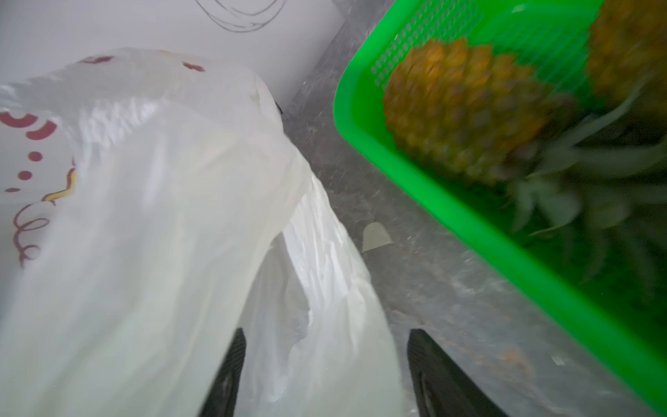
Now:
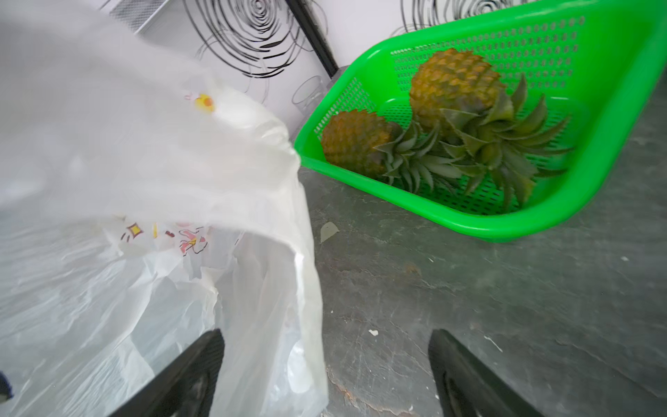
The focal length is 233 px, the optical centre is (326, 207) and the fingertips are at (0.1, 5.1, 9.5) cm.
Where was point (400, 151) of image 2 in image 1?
[583, 178]
